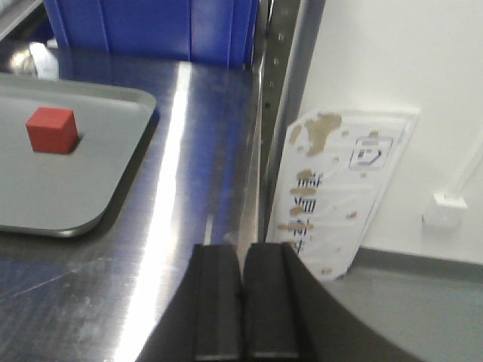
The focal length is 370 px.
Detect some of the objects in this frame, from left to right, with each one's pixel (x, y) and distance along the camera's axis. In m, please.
- gray tray: [41, 194], 0.336 m
- red cube: [50, 130], 0.360 m
- blue plastic bin: [219, 32], 0.565 m

